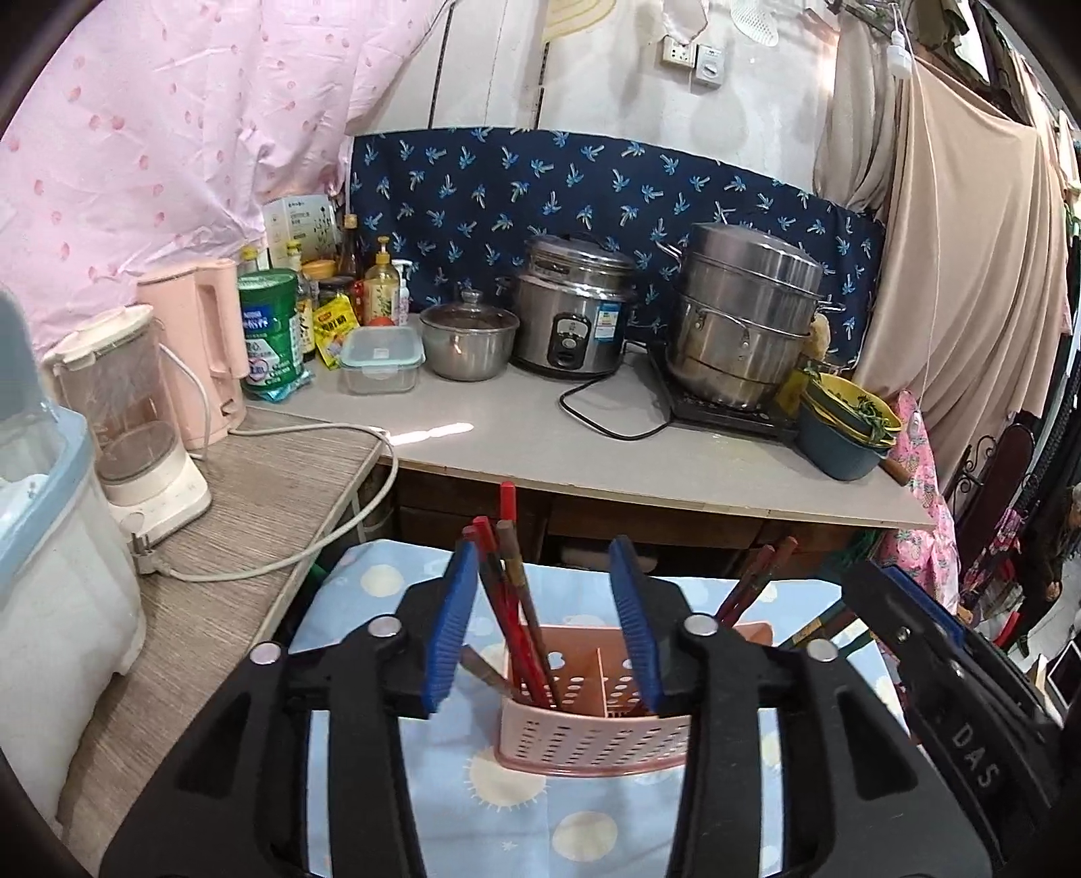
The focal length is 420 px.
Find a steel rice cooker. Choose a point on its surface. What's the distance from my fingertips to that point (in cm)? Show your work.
Where the fingertips would meet: at (541, 546), depth ≈ 13.1 cm
Steel rice cooker: at (572, 300), depth ≈ 72.8 cm
Forward = object depth - fingertip depth = 72.8 - 13.1 = 59.7 cm
Right of the fingertips ≈ 5.6 cm
Down from the fingertips ≈ -28.6 cm
Total distance = sqrt(forward^2 + right^2 + down^2) = sqrt(59.7^2 + 5.6^2 + (-28.6)^2) = 66.4 cm
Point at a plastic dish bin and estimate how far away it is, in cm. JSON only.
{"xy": [380, 358], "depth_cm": 64.8}
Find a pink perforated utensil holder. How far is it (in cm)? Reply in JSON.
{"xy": [587, 739], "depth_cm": 21.0}
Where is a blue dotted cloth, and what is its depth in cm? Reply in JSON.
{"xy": [452, 748], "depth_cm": 26.8}
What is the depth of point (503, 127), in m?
0.78
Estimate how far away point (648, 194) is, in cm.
84.3
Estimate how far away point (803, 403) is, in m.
0.70
